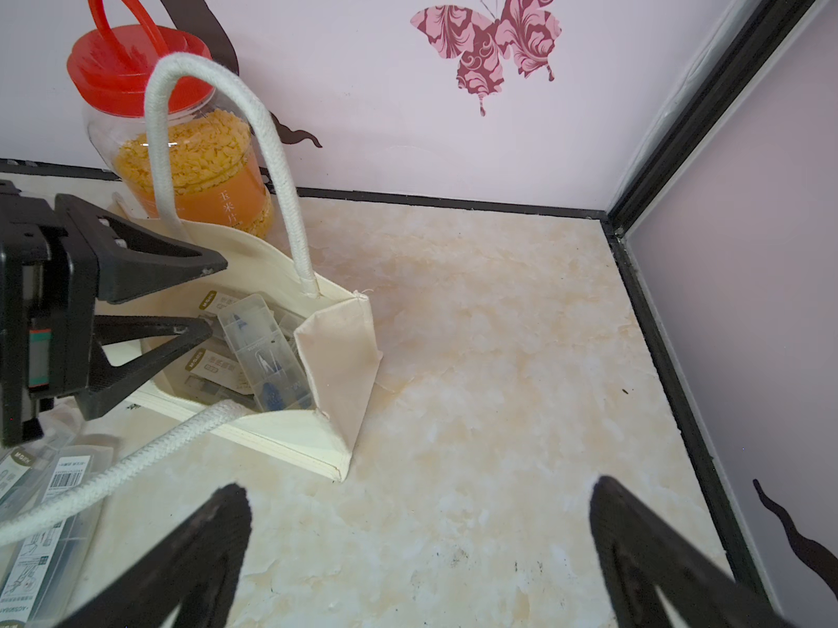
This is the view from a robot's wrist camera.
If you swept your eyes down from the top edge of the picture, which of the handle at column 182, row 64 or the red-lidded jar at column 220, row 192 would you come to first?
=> The handle.
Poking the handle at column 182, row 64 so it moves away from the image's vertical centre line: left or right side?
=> Right.
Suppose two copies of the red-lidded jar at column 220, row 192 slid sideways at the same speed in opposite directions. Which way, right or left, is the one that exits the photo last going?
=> Right.
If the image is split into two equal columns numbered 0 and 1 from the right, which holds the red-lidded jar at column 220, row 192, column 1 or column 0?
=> Column 1.
